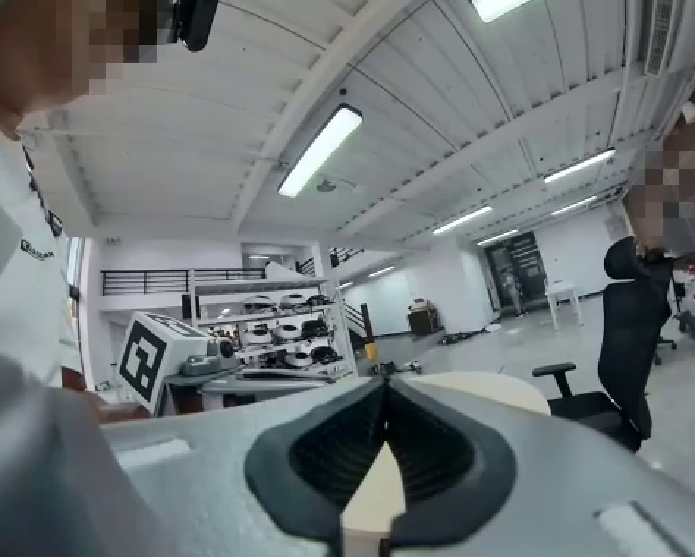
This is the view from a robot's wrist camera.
Estimate the distance that separates the spot at (317,242) and the spot at (257,220). Measure in feet. Digits only.
Answer: 3.4
Could you estimate how far the spot at (232,144) is from the camera? Measure in feet. Digits only.
Answer: 5.7
Depth reading at the spot at (420,112)? Measure in feet. Digits only.
Answer: 5.4
From where this photo was taken, how far away is the spot at (557,112)? Measure in feet. Digits only.
Answer: 4.1
What distance is the spot at (427,267) from the camera at? Measure in feet. Digits only.
Answer: 15.9
camera to the spot at (257,220) distance pls
Measure in feet. Digits only.
Answer: 10.5
